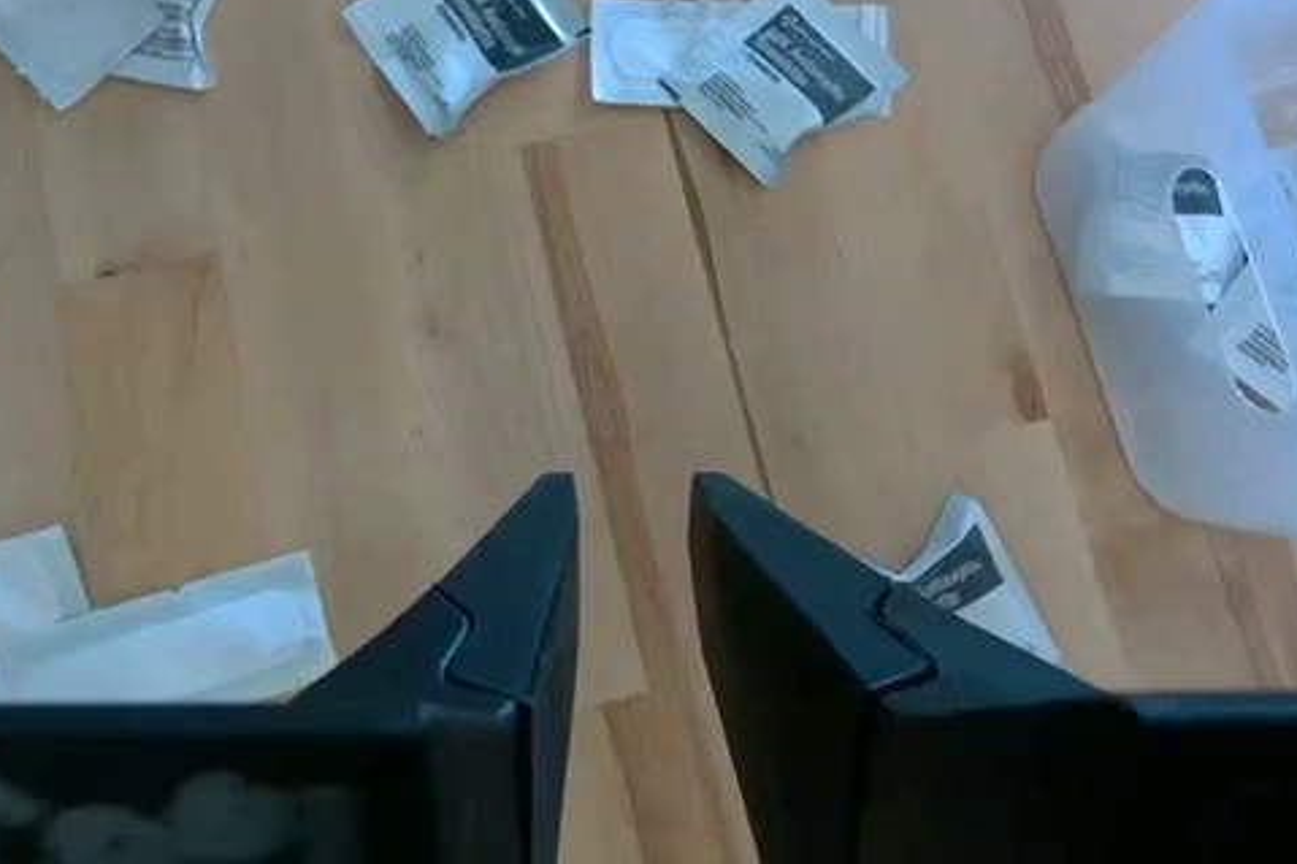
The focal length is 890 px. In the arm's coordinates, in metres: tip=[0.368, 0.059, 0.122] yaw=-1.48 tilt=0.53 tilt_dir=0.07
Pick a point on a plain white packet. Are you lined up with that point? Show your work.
Plain white packet: pixel (60, 9)
Spot straight below the gripper: (604, 523)
Error right in the image ≈ -0.153 m
Error up in the image ≈ 0.142 m
Image right, in the arm's axes = (cos(yaw), sin(yaw)) = (cos(-1.48), sin(-1.48)) = (0.091, -0.996)
Image up, in the arm's axes = (-sin(yaw), cos(yaw)) = (0.996, 0.091)
Move = error right × image right + error up × image up = -0.153 × (0.091, -0.996) + 0.142 × (0.996, 0.091) = (0.128, 0.165) m
Goal = tip + move = (0.368, 0.059) + (0.128, 0.165) = (0.496, 0.224) m
Distance to move = √(0.128² + 0.165²) = 0.209 m
Lined up (within 0.02 m)? 0.209 ≥ 0.02, so no
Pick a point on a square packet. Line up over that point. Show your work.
Square packet: pixel (469, 23)
Spot straight below the gripper: (604, 523)
Error right in the image ≈ -0.038 m
Error up in the image ≈ 0.143 m
Image right, in the arm's axes = (cos(yaw), sin(yaw)) = (cos(-1.48), sin(-1.48)) = (0.091, -0.996)
Image up, in the arm's axes = (-sin(yaw), cos(yaw)) = (0.996, 0.091)
Move = error right × image right + error up × image up = -0.038 × (0.091, -0.996) + 0.143 × (0.996, 0.091) = (0.139, 0.051) m
Goal = tip + move = (0.368, 0.059) + (0.139, 0.051) = (0.507, 0.110) m
Distance to move = √(0.139² + 0.051²) = 0.148 m
Lined up before moving (within 0.02 m)? 0.148 ≥ 0.02, so no
